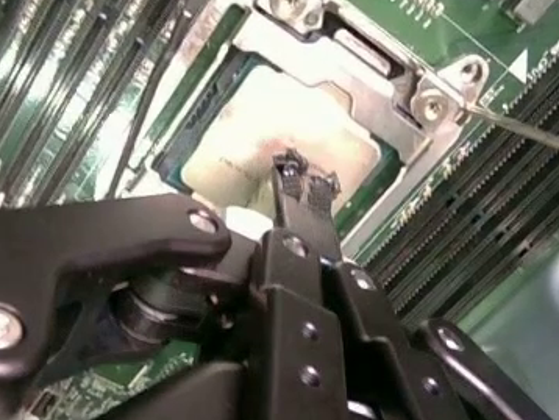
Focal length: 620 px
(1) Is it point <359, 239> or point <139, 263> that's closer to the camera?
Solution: Point <139, 263> is closest.
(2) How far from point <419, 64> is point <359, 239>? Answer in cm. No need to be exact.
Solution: 5 centimetres
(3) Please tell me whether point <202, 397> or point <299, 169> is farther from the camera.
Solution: Point <299, 169> sits farther back.
